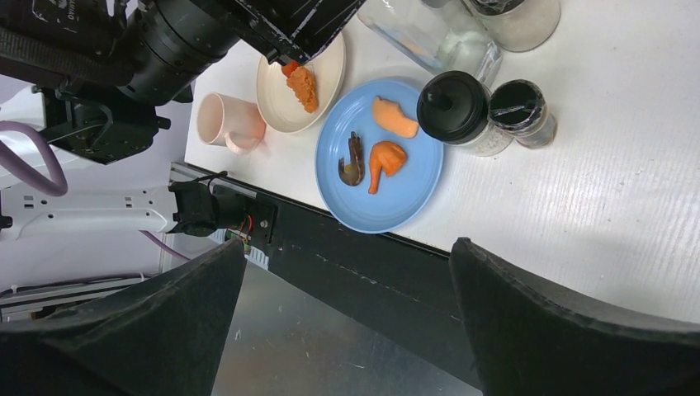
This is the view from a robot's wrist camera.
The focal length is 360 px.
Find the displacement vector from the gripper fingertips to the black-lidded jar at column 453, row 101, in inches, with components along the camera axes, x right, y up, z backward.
(3.6, 4.1, -6.2)
